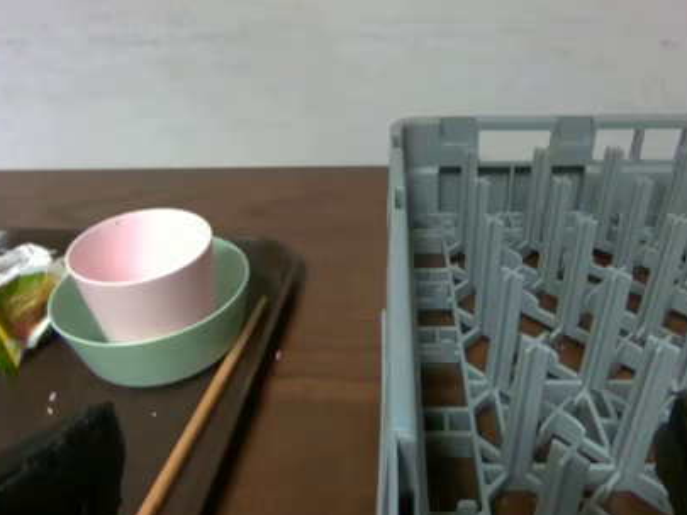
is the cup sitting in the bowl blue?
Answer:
No, it's pink.
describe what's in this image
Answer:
A dark tray holding a pink cup nested in a green bowl, a thin wooden stick and a crumpled wrapper sits on a brown table beside a gray pegged dish rack.
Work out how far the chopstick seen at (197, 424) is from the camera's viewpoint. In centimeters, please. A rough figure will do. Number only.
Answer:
30
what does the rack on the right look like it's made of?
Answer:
It looks like molded gray plastic.
